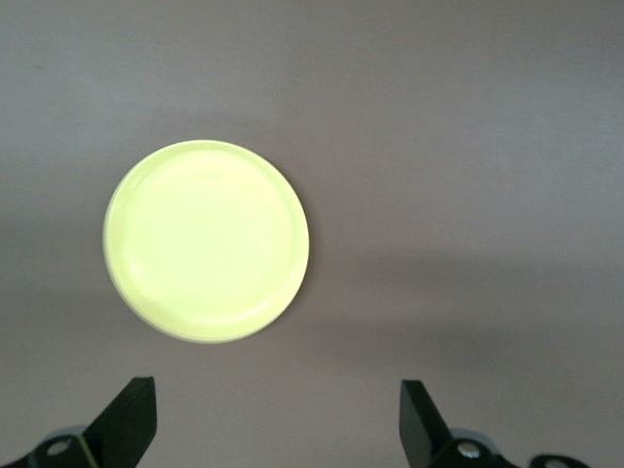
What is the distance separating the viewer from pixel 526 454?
0.418 m

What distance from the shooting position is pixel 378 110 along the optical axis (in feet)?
1.235

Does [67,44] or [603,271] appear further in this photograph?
[603,271]

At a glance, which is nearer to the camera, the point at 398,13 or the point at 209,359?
the point at 398,13

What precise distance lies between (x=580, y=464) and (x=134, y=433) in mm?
124

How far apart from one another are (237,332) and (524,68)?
35.6 centimetres

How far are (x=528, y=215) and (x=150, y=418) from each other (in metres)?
0.368

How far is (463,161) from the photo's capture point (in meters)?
0.383

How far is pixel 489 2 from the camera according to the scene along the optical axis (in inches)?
14.34

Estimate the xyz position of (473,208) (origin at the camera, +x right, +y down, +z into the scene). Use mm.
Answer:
(151, -24, 390)

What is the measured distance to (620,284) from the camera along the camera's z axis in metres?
0.401

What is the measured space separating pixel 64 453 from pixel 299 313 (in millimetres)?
306

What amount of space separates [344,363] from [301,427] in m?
0.081

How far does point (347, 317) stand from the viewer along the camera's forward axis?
1.322 feet

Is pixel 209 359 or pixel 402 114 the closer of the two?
pixel 402 114

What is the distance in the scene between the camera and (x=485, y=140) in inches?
14.99

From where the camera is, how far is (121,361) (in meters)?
0.407

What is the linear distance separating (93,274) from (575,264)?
1.517 feet

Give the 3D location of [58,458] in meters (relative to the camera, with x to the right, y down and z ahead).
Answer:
(-0.062, 0.055, 0.100)

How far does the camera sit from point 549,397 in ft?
1.359

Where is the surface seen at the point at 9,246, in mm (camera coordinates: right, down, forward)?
(-288, 12, 390)
